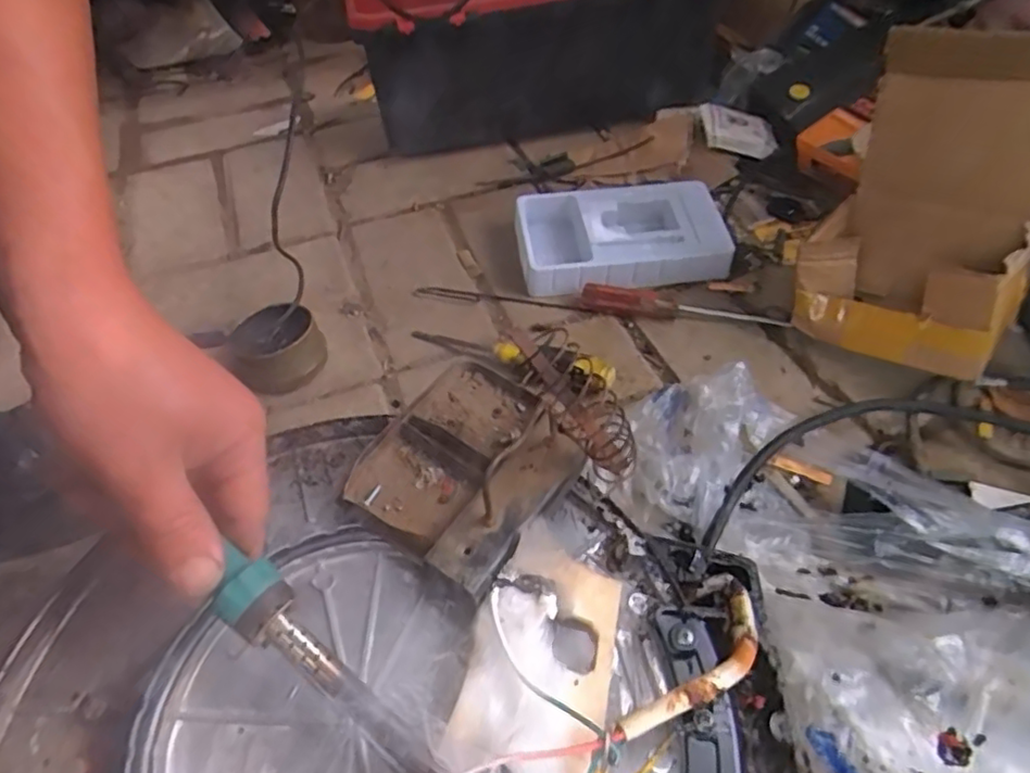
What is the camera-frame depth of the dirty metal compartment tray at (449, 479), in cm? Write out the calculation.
Opposite edges: (527, 390), (405, 544)
Actual size parallel to the image plane: about 10.7 cm
Size in pixels = sqrt((527 - 405)^2 + (544 - 390)^2) = 196 px
Focal length: about 650 px
Distance from the camera = focal length * actual size / size in pixels = 650 * 10.7 / 196 = 35.5 cm
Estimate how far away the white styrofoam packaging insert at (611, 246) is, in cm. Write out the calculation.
Opposite edges: (518, 249), (728, 229)
Actual size parallel to the image plane: about 18.9 cm
Size in pixels = sqrt((728 - 518)^2 + (249 - 229)^2) = 211 px
Distance from the camera = focal length * actual size / size in pixels = 650 * 18.9 / 211 = 58.2 cm
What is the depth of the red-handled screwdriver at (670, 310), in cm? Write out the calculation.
Opposite edges: (578, 299), (788, 322)
Actual size parallel to the image plane: about 17.2 cm
Size in pixels = sqrt((788 - 578)^2 + (322 - 299)^2) = 211 px
Distance from the camera = focal length * actual size / size in pixels = 650 * 17.2 / 211 = 53.0 cm
